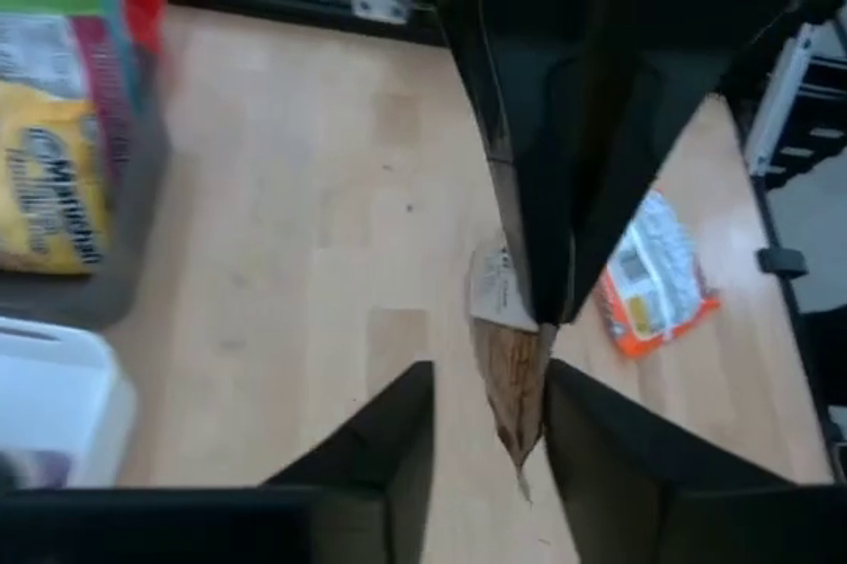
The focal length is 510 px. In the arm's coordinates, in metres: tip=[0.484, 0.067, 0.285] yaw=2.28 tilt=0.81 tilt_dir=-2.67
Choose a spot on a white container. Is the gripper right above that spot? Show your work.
White container: at (16, 390)
Where the gripper would land: (356, 475)
Gap right in the image ~ -0.222 m
Gap up in the image ~ 0.045 m
Image right, in the arm's axes = (cos(yaw), sin(yaw)) = (cos(2.28), sin(2.28)) = (-0.651, 0.759)
Image up, in the arm's axes = (-sin(yaw), cos(yaw)) = (-0.759, -0.651)
Move = gap right * image right + gap up * image up = -0.222 * (-0.651, 0.759) + 0.045 * (-0.759, -0.651) = (0.110, -0.198) m
Goal = tip + move = (0.484, 0.067) + (0.110, -0.198) = (0.594, -0.131) m
Distance to move = sqrt(0.110**2 + (-0.198)**2) = 0.227 m
Lined up (within 0.02 m)? 0.227 >= 0.02, so no
